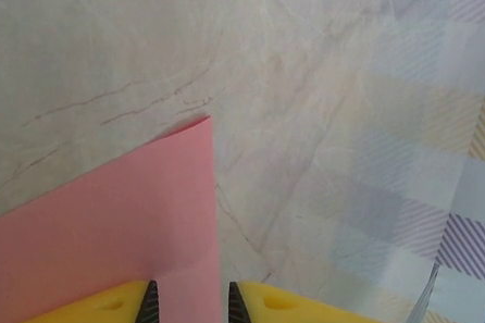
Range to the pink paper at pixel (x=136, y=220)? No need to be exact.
approximately 9 cm
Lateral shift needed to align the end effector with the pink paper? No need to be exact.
1 cm left
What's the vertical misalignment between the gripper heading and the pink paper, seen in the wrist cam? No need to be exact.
2 cm up
